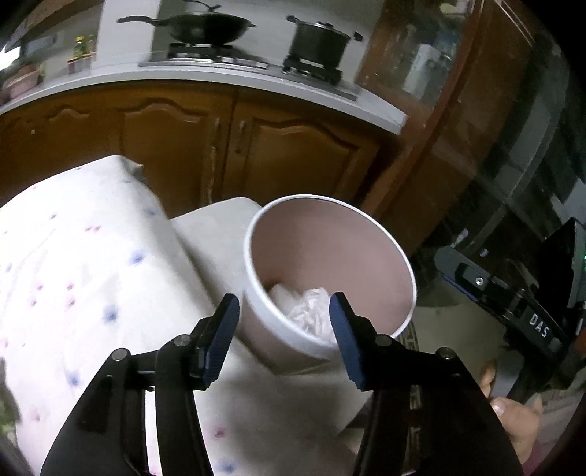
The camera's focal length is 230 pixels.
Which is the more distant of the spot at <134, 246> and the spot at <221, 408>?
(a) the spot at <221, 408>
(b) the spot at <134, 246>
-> b
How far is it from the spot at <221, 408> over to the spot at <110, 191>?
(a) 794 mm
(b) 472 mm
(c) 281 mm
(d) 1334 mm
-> c
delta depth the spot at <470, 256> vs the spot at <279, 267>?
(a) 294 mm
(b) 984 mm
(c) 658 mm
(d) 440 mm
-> d
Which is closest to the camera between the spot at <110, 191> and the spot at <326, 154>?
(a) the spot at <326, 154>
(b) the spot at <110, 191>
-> b
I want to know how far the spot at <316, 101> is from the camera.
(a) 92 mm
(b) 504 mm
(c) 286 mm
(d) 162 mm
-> b
